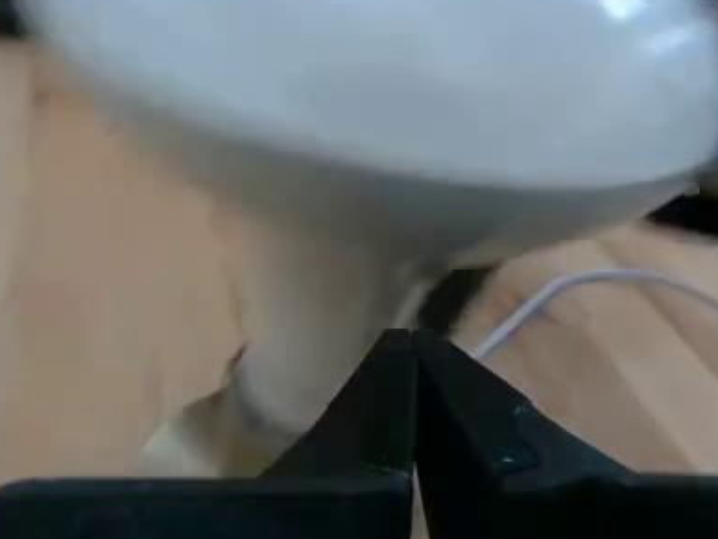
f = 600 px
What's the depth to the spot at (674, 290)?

About 33.4 cm.

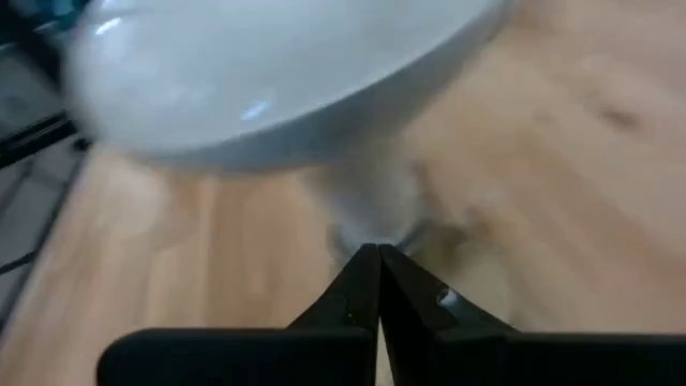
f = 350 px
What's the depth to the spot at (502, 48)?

About 29.1 cm.

